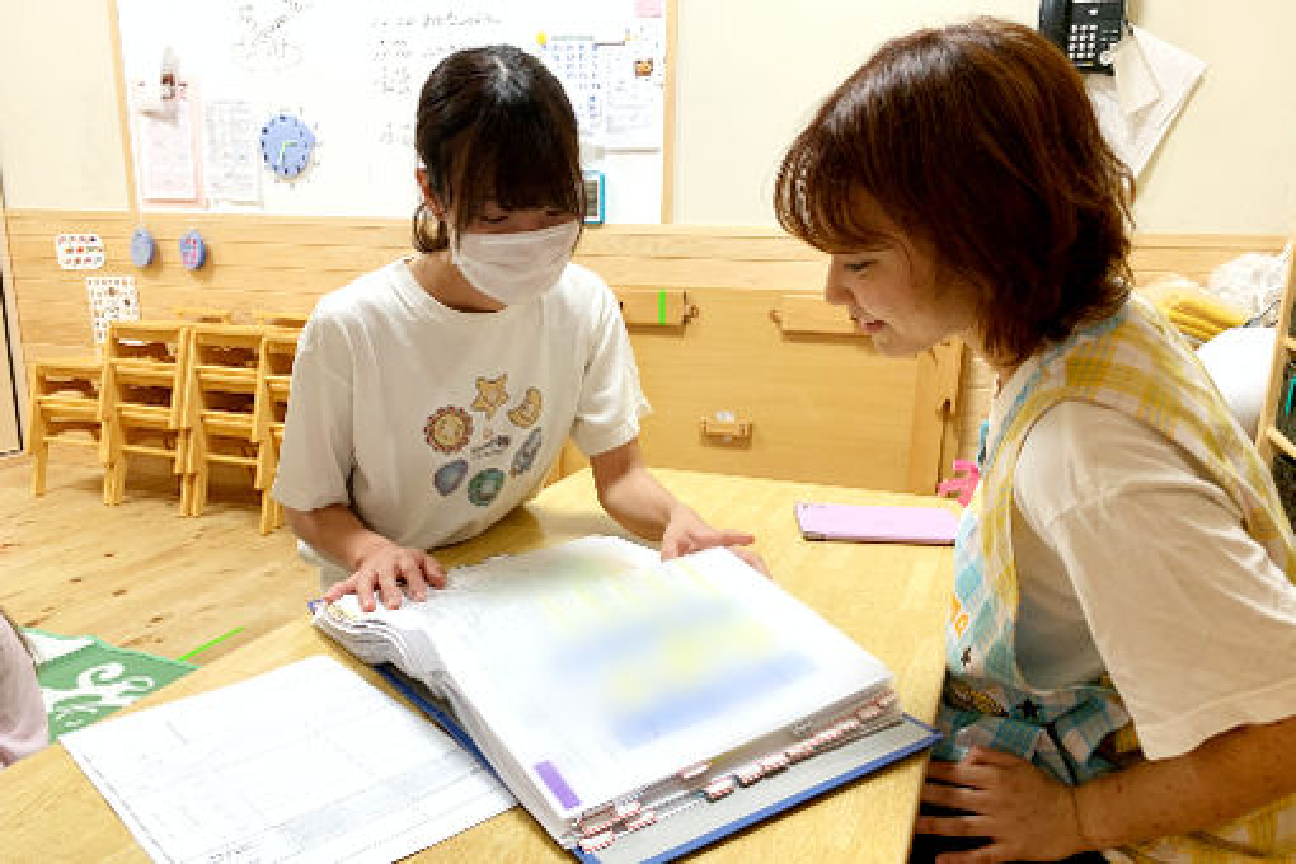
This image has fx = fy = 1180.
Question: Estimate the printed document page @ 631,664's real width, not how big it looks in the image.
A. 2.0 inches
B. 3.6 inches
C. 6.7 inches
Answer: C.

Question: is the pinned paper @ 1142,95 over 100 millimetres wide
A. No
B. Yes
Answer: B.

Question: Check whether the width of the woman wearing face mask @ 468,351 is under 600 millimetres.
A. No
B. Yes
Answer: B.

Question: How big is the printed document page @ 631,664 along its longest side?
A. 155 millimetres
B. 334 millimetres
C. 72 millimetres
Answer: B.

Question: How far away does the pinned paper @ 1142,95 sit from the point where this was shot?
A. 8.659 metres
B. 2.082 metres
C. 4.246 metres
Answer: B.

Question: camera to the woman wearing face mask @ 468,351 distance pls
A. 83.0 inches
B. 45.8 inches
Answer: B.

